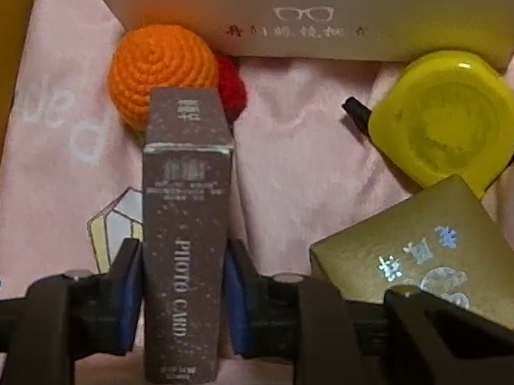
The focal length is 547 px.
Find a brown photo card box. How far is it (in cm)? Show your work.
Position in the image: (185, 215)
Opposite edges: (142, 236), (228, 236)
Size in pixels = 228 - 142 = 86 px
Actual size ~ 2.0 cm
Distance from the camera = focal length * actual size / size in pixels = 547 * 2.0 / 86 = 12.7 cm
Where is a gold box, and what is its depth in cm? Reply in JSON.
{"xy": [433, 260], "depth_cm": 14.6}
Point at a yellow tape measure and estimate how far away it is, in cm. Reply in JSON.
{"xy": [458, 122], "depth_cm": 17.0}
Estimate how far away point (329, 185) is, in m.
0.196
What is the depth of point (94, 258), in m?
0.209
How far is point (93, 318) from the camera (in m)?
0.096
